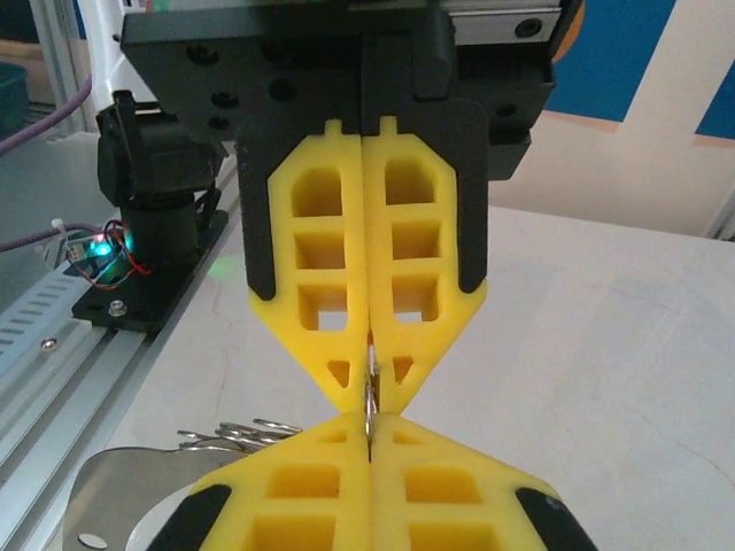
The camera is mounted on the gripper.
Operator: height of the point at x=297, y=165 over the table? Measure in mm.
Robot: ~218 millimetres
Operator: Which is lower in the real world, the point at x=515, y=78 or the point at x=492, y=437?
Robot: the point at x=492, y=437
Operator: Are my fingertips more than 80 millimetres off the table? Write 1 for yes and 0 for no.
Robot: 1
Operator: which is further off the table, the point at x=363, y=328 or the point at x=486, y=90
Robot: the point at x=486, y=90
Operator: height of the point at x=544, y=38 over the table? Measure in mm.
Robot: ~246 millimetres
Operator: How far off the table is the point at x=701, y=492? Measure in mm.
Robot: ~0 millimetres
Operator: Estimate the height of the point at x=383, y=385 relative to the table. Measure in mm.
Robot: ~181 millimetres
